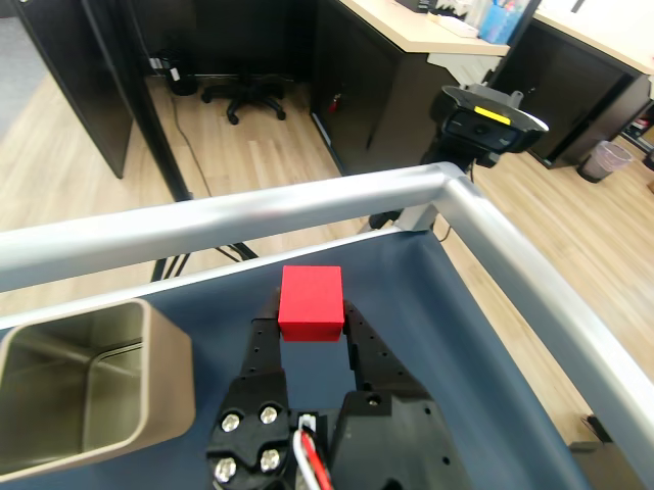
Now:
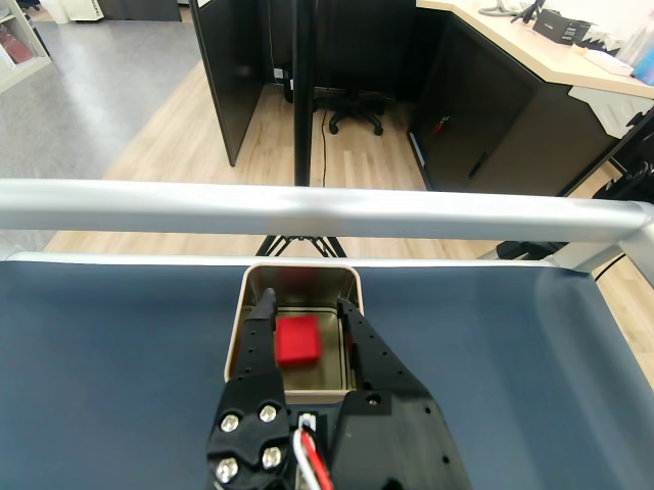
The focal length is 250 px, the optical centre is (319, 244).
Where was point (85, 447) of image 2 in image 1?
out of view
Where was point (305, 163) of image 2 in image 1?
[179, 166]
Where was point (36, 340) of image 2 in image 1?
out of view
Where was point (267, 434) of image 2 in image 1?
on the gripper
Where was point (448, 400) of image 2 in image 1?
hidden
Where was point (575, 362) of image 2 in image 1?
[417, 315]
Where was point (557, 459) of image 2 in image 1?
hidden
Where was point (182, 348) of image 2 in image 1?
out of view
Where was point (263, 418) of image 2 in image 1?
on the gripper
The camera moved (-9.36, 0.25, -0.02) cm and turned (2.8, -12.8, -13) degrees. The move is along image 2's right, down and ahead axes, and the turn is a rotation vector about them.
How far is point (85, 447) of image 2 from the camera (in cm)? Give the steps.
Match in image 1: out of view, so can't triangulate
Estimated depth ≈ 15.3 cm
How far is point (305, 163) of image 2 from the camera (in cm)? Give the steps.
Match in image 1: (179, 166)
Lens distortion: small
With the camera's turn undone = (179, 166) rotated by (-2.8, 12.8, 13) degrees = (263, 164)
Parallax in x = 263 - 305 = -42 px
Pixels from centre = 263 - 319 = -56 px
Depth = (focal length × move right - pixels from centre × move ahead) / parallax = (250 × (-9.36) - (-56) × (-0.02)) / (-42) = (-2340 - 1.12) / (-42) = -2341.12 / (-42) = 55.7 cm
